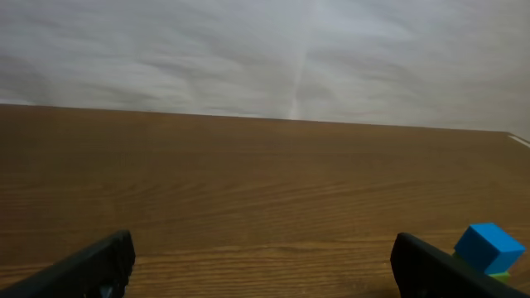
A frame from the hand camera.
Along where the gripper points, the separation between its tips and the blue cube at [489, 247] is 9 cm.
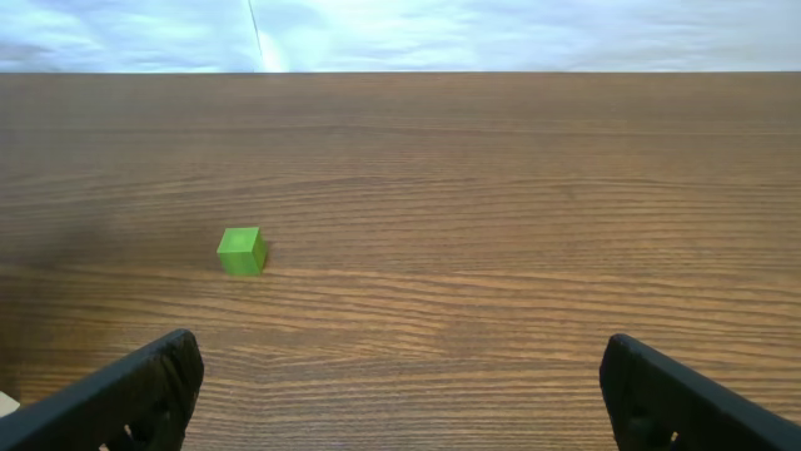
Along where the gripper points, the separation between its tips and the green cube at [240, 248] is 19 cm.
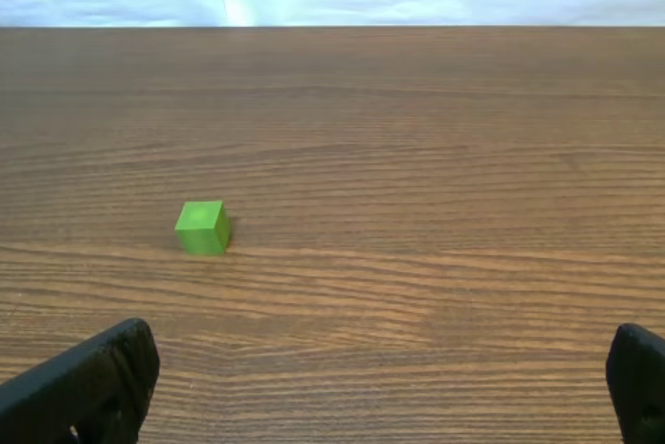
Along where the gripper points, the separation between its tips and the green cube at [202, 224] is 19 cm.
